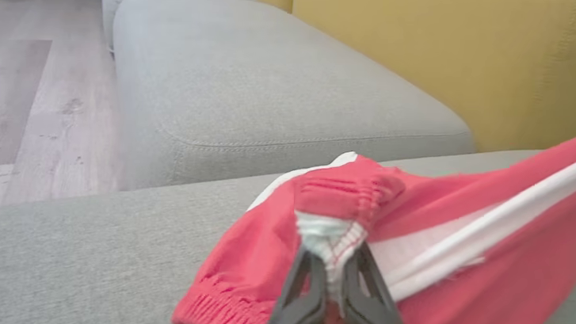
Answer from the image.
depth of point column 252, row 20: 41.9 inches.
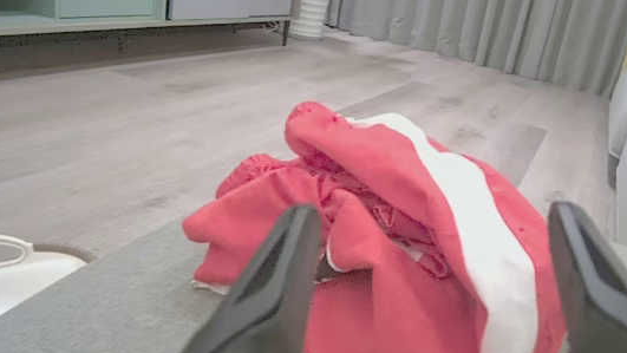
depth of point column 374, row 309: 9.2 inches.
